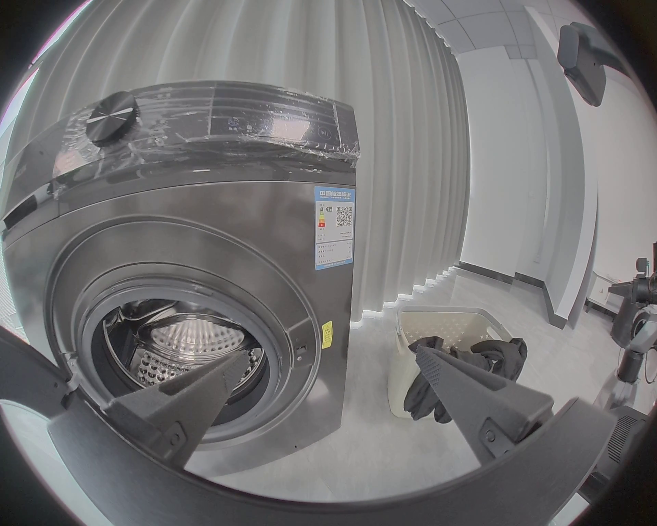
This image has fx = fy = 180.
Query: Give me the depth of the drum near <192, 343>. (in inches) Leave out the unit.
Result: 16.4
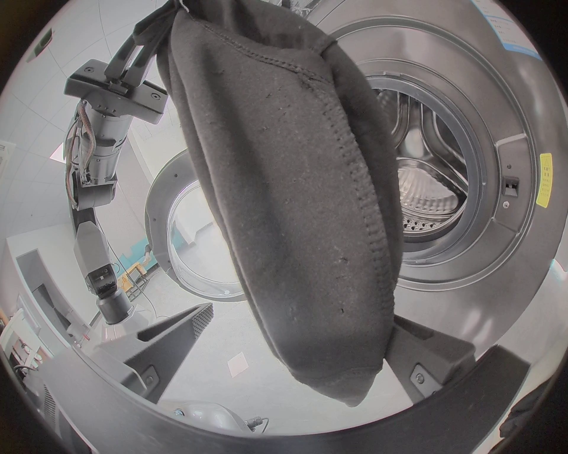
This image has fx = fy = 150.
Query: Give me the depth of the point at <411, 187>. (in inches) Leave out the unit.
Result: 15.6
